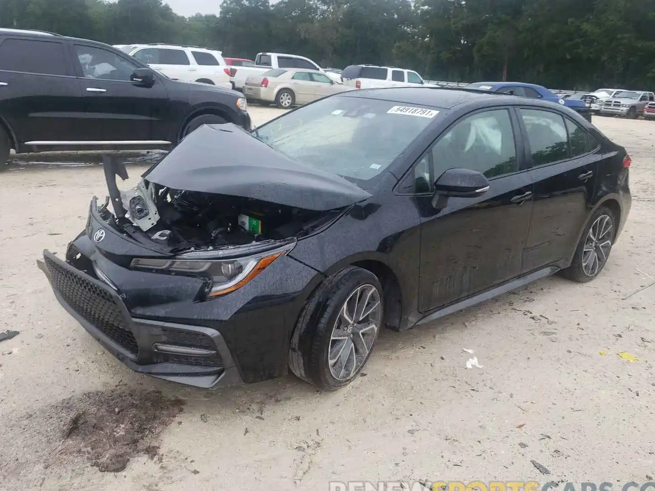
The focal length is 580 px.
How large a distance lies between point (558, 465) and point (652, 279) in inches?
130

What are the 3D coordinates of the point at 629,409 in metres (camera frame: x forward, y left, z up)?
(3.31, -1.76, -0.96)

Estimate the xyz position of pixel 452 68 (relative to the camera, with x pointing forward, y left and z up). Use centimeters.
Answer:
(5702, -1240, 1751)

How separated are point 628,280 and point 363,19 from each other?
65965mm

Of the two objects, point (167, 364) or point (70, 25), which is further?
point (70, 25)

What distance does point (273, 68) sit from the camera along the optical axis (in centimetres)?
2218

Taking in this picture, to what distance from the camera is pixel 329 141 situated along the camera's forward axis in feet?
12.9

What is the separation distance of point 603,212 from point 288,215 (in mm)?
3306

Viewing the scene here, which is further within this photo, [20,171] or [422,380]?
[20,171]

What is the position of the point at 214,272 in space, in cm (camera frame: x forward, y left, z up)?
(285, 55, -14)

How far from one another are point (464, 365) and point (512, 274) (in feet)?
3.13

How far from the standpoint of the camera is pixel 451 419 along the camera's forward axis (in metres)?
3.15

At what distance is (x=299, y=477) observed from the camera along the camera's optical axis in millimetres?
2668

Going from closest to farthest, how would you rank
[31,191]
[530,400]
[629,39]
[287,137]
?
[530,400] < [287,137] < [31,191] < [629,39]

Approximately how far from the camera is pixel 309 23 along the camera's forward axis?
6762cm

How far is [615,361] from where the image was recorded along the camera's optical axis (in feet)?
12.6

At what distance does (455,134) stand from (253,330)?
1.90 metres

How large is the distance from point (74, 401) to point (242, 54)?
235 feet

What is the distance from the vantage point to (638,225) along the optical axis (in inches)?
286

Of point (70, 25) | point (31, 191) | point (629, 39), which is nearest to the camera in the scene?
point (31, 191)

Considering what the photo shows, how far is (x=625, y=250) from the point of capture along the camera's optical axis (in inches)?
245

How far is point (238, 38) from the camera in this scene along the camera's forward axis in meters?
69.9

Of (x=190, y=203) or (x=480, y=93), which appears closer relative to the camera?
(x=190, y=203)
